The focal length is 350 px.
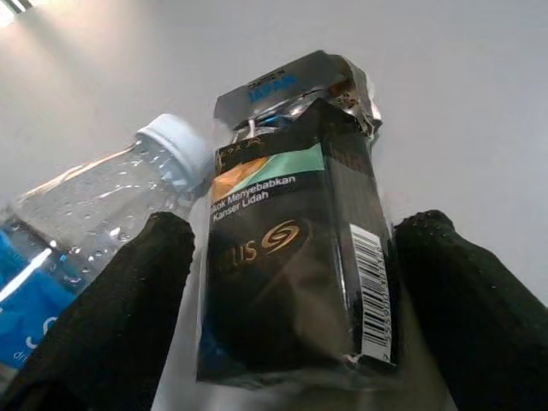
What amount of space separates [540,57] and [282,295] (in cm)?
14.5

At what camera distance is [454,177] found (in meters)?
0.12

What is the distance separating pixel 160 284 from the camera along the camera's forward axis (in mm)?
77

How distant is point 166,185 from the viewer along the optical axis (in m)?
0.13

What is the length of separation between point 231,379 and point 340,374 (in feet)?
0.09

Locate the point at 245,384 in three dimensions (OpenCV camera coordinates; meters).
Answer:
(-0.007, 0.047, 0.088)

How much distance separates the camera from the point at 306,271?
76 mm

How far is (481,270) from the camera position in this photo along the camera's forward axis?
0.221 feet

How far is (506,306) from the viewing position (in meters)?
0.06

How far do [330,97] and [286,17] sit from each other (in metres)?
0.13

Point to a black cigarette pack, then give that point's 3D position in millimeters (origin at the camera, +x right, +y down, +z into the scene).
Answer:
[294, 258], at (5, 13, 79)

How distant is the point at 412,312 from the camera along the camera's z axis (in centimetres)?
8.5

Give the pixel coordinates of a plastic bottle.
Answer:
(94,197)

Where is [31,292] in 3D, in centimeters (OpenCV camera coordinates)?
(-6.9, 2.6, 9.8)

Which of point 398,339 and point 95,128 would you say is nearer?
point 398,339

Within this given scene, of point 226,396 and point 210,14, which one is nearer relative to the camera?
point 226,396

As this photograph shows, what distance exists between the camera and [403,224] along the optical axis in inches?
3.80

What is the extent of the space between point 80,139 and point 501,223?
0.25 m
